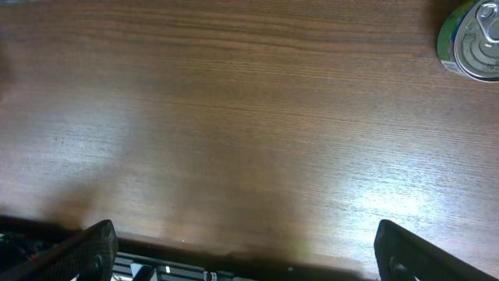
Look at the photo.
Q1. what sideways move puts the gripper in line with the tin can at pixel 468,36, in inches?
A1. Right: 7 inches.

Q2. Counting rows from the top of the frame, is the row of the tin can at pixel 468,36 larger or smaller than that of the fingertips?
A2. Smaller.

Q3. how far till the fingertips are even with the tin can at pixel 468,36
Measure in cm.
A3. ~16 centimeters.

